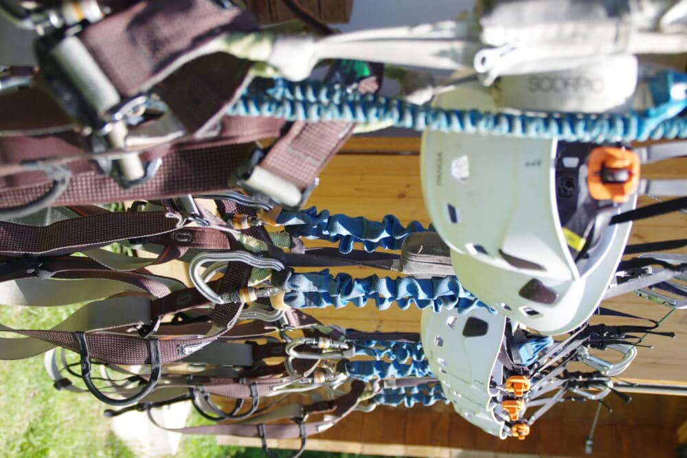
Determine whether the white climbing helmet near (515, 222) is positioned farther from the camera than the carabiner near (231, 258). (yes/no)
Answer: No.
Estimate the distance from the camera to the point at (339, 233). Answer in a sentence.
Answer: The range from the camera to the point at (339, 233) is 120 centimetres.
Is the point at (301, 133) or the point at (491, 23) the nearer one? Answer in a sentence.
Answer: Looking at the point at (301, 133) and the point at (491, 23), the camera sits closer to the point at (491, 23).
Where along the depth axis is the point at (537, 27), counting from the camera? Answer in a sentence.
Answer: The point at (537, 27) appears at a camera distance of 78 centimetres.
Checking: how far is the carabiner near (231, 258) from the white climbing helmet near (515, 222)? Answer in a sentence.
Answer: Measured point to point, the carabiner near (231, 258) and the white climbing helmet near (515, 222) are 34 centimetres apart.
How far off is the point at (339, 233) from the point at (491, 23)? Answer in a sentence.
Answer: The estimated distance from the point at (339, 233) to the point at (491, 23) is 46 centimetres.
